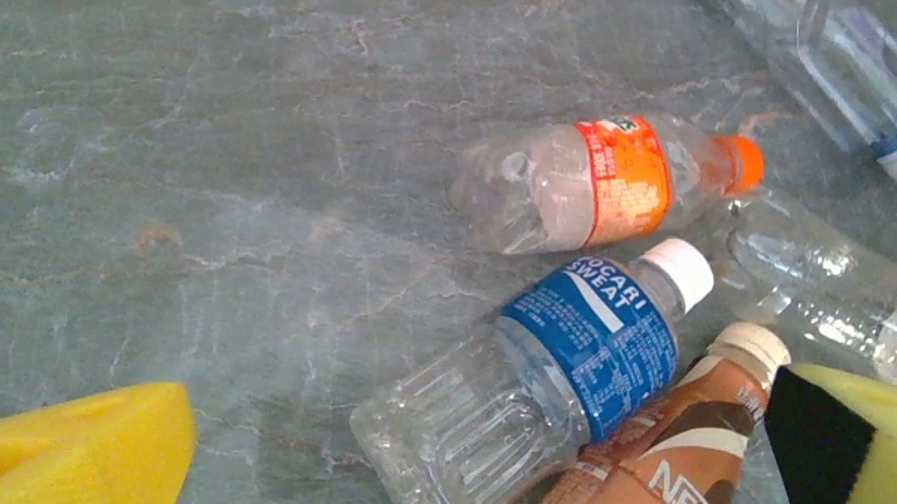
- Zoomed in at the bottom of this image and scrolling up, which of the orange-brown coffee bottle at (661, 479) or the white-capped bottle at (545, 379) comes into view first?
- the orange-brown coffee bottle
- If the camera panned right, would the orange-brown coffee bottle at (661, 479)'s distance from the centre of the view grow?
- no
